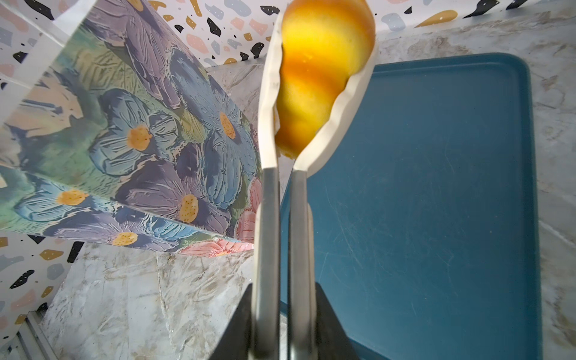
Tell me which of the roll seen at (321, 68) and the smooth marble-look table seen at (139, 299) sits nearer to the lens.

roll

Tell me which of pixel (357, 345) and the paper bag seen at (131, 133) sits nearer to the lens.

paper bag seen at (131, 133)

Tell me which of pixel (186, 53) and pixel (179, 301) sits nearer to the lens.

pixel (186, 53)

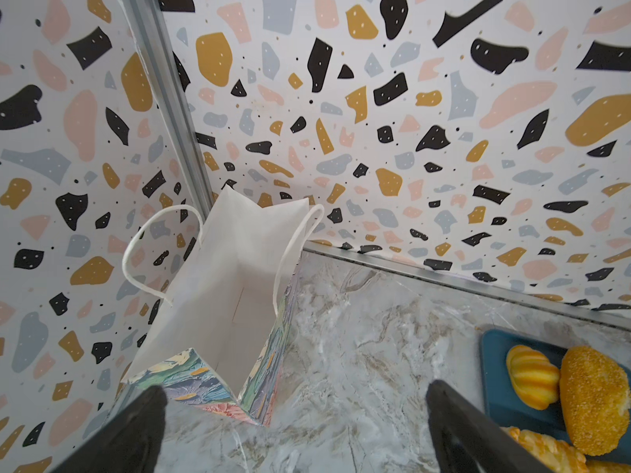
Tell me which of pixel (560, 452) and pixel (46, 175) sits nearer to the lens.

pixel (46, 175)

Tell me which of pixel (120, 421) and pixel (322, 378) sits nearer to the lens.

pixel (120, 421)

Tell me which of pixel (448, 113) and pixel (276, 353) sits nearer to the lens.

pixel (276, 353)

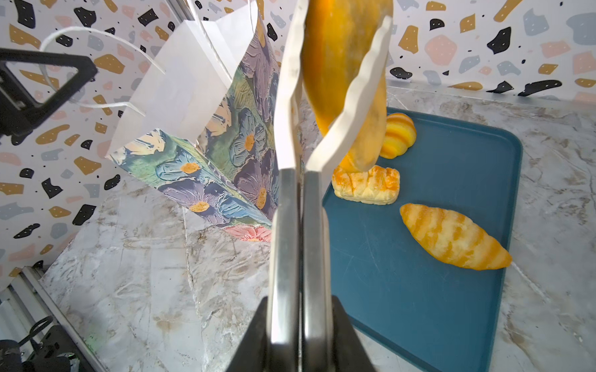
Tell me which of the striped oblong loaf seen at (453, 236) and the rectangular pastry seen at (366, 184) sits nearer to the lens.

striped oblong loaf

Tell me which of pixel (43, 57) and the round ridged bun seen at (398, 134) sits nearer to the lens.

pixel (43, 57)

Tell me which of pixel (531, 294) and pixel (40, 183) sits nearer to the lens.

pixel (531, 294)

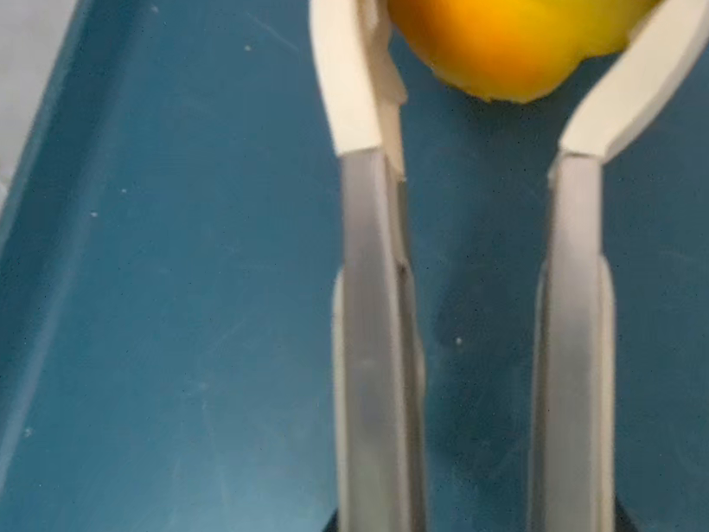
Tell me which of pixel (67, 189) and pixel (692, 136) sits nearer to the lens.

pixel (692, 136)

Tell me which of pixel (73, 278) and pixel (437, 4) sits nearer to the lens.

pixel (437, 4)

